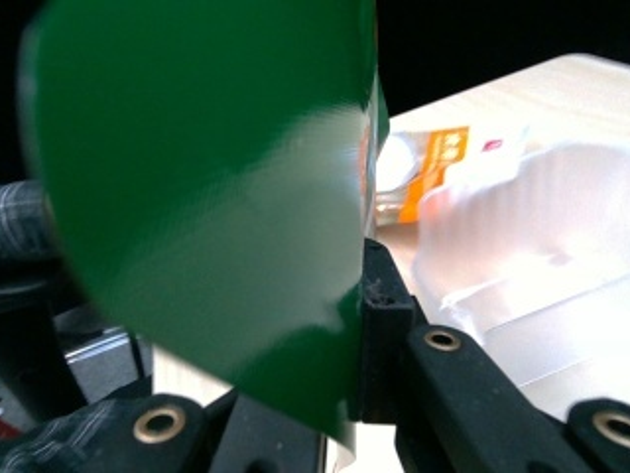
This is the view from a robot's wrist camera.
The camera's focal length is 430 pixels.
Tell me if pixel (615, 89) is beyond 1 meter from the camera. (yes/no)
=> No
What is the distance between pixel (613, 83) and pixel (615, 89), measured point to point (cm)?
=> 1.6 centimeters
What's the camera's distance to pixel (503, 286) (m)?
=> 0.315 meters
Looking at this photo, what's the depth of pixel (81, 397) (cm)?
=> 52.6 centimeters
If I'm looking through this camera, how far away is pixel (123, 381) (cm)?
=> 115.5 centimeters
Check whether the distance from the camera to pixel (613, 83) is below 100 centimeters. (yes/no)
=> Yes
